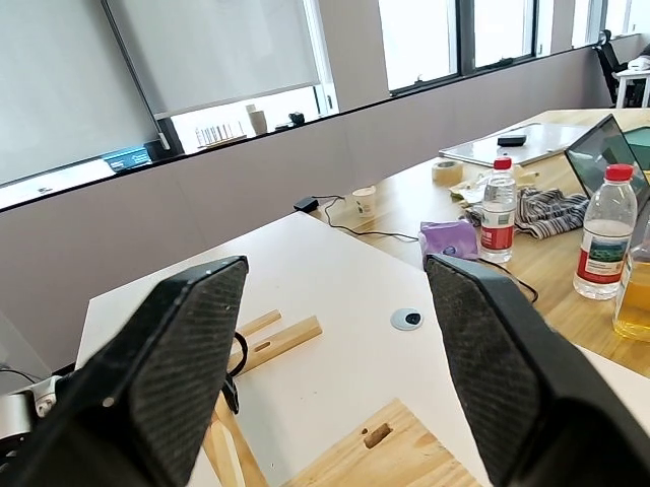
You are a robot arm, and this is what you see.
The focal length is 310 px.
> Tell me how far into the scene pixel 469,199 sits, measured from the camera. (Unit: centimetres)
Around 93.1 cm
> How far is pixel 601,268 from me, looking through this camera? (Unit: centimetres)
Around 50.2 cm
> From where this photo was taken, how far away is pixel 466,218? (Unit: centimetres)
Around 85.7 cm
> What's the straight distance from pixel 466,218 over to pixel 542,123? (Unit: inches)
Around 44.4 in
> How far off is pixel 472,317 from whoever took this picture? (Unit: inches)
Around 2.8 in
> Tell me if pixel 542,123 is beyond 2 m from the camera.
No
